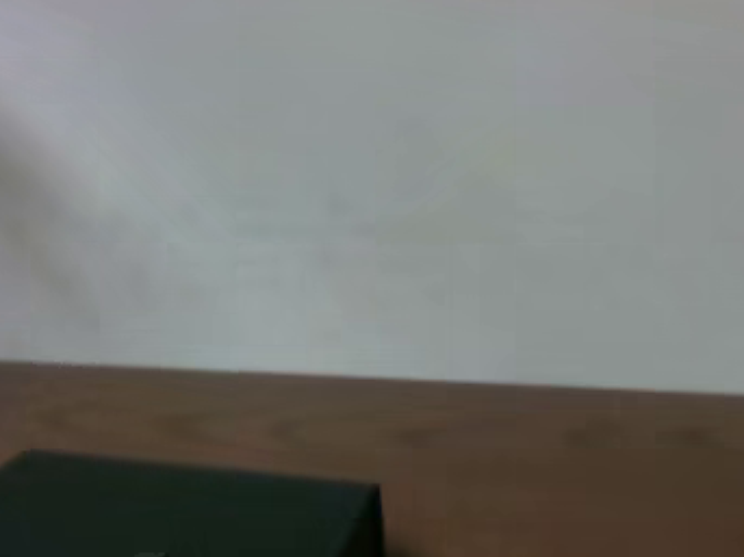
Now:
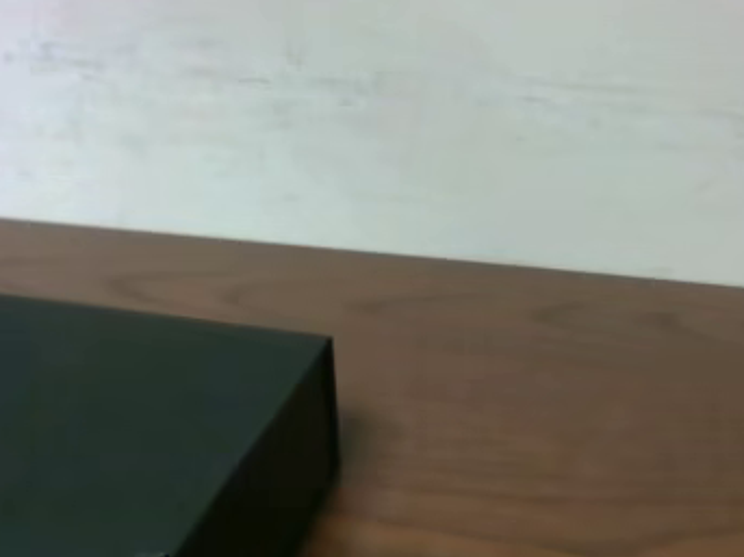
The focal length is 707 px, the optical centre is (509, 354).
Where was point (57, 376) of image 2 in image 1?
[132, 539]
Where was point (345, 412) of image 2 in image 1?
[393, 549]
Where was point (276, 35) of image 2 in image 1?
[318, 193]
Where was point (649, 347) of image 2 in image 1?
[681, 466]
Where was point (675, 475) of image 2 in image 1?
out of view
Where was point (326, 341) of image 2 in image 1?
[372, 489]
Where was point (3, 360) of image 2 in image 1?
[83, 526]
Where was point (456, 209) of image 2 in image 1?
[488, 337]
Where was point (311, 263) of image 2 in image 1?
[353, 395]
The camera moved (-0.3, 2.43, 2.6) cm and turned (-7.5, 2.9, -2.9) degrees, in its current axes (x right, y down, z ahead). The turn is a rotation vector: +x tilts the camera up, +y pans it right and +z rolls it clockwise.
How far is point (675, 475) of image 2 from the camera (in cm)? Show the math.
In image 1: out of view, so can't triangulate
Depth by eye ≈ 38.4 cm
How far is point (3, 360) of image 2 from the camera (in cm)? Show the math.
In image 1: (83, 526)
Lens distortion: small
Without the rotation = (83, 526) rotated by (7.5, -2.9, 2.9) degrees = (36, 412)
Disparity in y = 412 - 360 = 52 px
Pixels from centre = 412 - 354 = 58 px
Depth = (focal length × move down - pixels from centre × move ahead) / disparity = (707 × 2.43 - 58 × 2.6) / 52 = (1718.01 - 150.8) / 52 = 1567.21 / 52 = 30.1 cm
